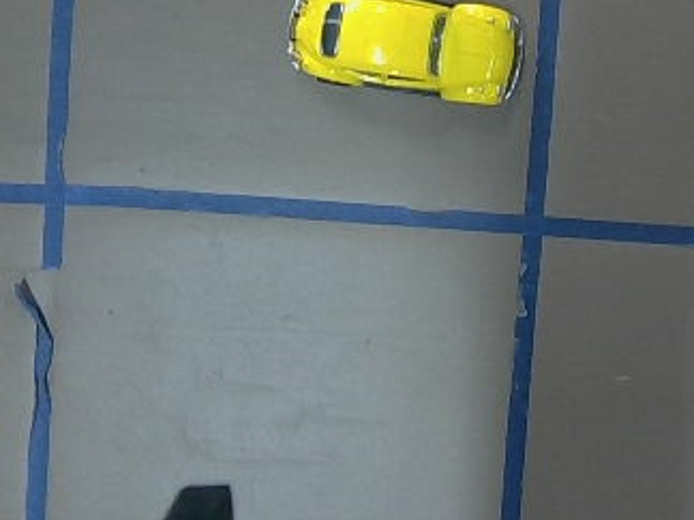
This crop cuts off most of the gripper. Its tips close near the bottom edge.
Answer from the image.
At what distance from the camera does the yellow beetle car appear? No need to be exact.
475 mm
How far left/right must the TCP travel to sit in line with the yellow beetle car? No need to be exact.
60 mm to the left
